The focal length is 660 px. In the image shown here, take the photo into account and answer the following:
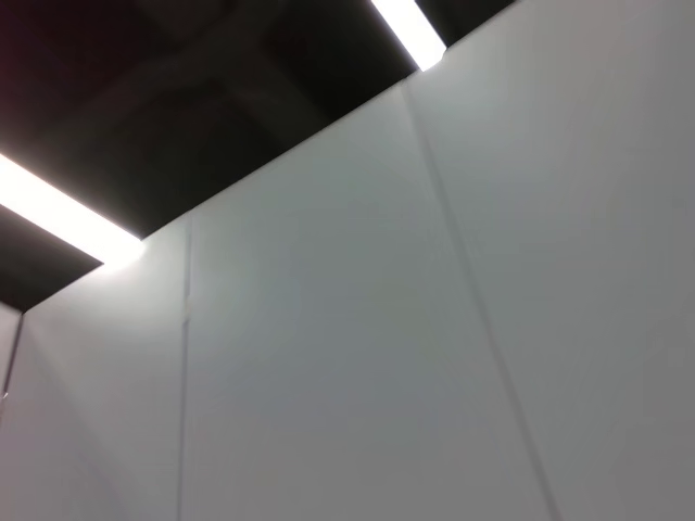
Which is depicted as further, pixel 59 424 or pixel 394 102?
pixel 59 424

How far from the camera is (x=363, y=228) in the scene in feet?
2.463

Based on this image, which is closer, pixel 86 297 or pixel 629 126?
pixel 629 126

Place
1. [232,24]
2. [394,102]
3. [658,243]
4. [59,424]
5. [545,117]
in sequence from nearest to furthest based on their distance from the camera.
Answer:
1. [658,243]
2. [545,117]
3. [394,102]
4. [59,424]
5. [232,24]

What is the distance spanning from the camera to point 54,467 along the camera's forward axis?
3.011ft

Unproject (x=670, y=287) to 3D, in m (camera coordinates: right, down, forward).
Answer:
(0.247, 0.020, 0.520)

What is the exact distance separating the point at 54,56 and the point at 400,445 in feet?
5.136

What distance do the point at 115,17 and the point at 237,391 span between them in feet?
4.296

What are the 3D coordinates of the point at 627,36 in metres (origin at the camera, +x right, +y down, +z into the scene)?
(0.263, -0.218, 0.641)

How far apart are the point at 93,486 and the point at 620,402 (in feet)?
2.183

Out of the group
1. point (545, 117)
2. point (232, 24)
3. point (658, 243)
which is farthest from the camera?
point (232, 24)

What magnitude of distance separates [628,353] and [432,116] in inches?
14.13

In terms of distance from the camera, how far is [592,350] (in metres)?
0.537

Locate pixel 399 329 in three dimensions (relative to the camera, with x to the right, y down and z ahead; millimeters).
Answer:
(45, 68, 663)

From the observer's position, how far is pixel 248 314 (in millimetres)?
810

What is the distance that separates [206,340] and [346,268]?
222mm

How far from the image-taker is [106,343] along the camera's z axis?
0.968m

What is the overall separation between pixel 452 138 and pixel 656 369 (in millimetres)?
334

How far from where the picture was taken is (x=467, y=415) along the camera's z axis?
1.908ft

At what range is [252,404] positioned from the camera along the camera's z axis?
2.440 ft

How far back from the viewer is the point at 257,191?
0.900 meters

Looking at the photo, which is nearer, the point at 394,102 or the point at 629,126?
the point at 629,126

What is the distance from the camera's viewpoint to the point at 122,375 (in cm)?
91.4
